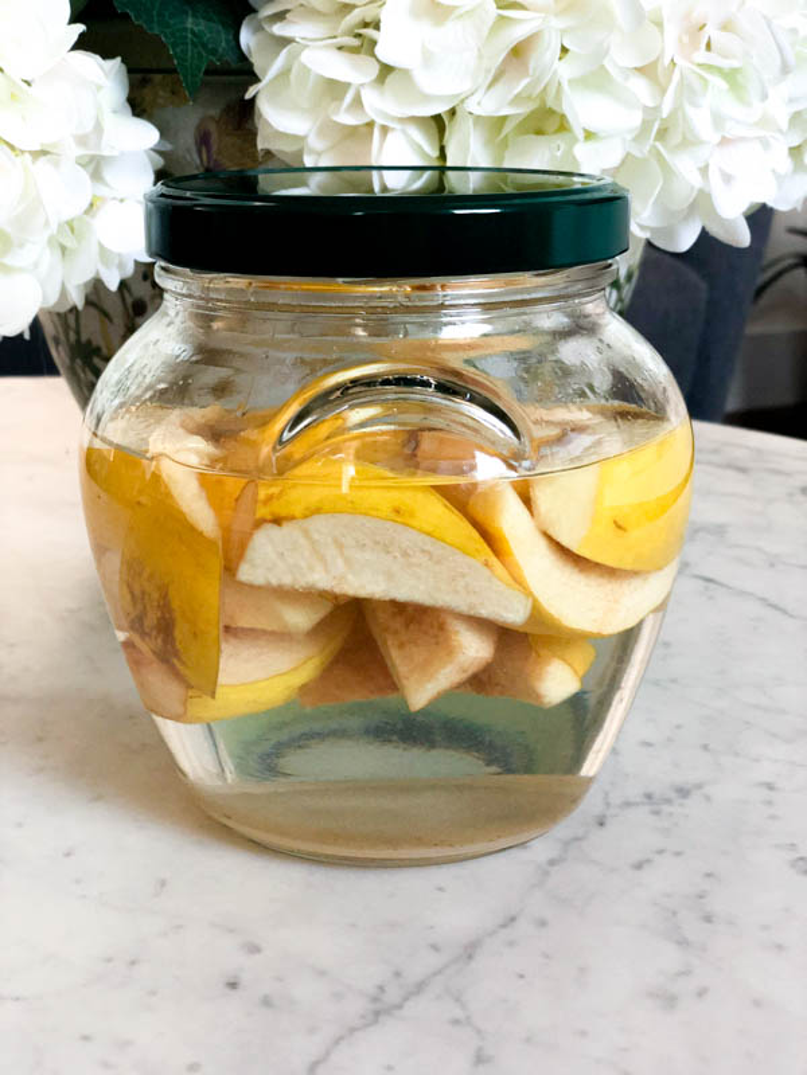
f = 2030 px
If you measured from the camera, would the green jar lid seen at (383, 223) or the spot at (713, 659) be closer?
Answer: green jar lid seen at (383, 223)
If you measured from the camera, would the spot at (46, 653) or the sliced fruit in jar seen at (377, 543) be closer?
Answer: sliced fruit in jar seen at (377, 543)
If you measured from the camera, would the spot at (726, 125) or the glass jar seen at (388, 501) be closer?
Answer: glass jar seen at (388, 501)
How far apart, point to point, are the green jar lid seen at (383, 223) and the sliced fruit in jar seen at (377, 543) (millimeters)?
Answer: 58
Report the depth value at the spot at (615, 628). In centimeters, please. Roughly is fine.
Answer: 40
